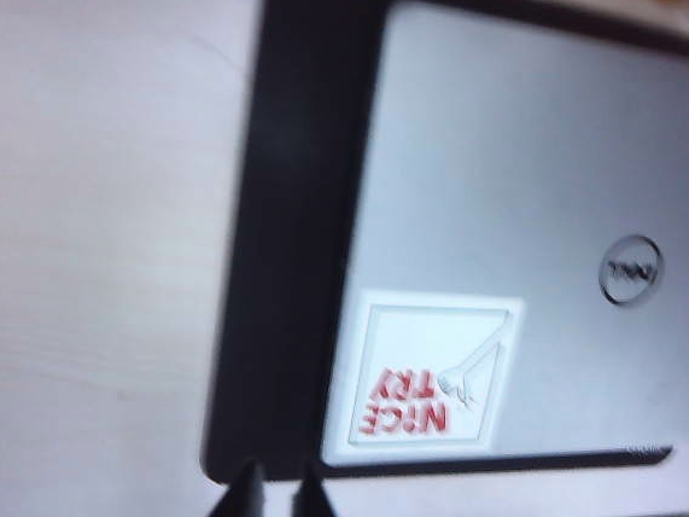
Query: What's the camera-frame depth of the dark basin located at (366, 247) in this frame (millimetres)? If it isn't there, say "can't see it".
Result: can't see it
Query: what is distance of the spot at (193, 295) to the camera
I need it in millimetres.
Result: 267
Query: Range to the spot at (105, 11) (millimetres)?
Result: 228
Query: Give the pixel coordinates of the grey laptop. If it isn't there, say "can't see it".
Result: (523, 233)
